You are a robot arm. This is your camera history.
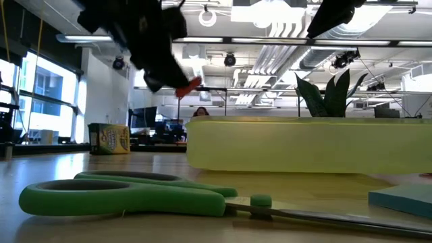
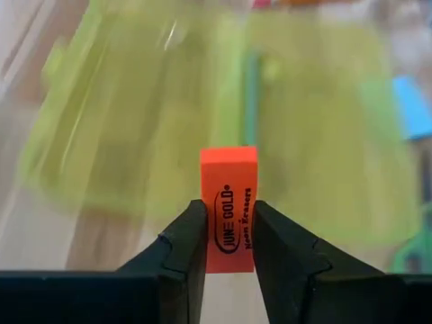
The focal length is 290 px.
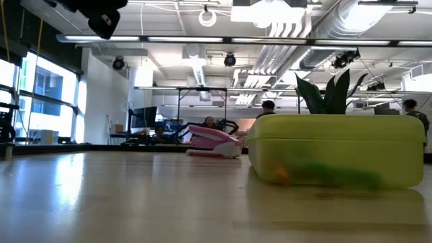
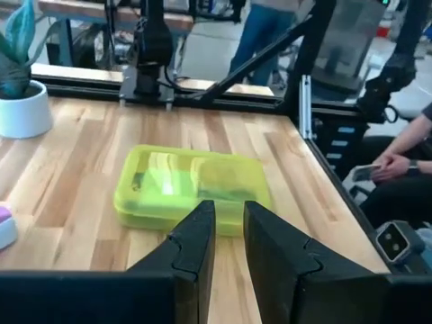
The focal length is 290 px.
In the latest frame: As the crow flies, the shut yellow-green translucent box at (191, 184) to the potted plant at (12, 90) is 0.35 meters.
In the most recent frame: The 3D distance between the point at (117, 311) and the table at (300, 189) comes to 0.51 meters.
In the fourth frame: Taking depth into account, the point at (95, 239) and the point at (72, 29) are 1.60 meters apart.
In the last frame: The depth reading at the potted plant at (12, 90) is 0.48 meters.
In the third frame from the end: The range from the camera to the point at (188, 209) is 0.10 meters.
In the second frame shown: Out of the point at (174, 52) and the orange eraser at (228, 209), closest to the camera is the orange eraser at (228, 209).
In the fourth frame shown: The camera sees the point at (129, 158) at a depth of 0.44 meters.
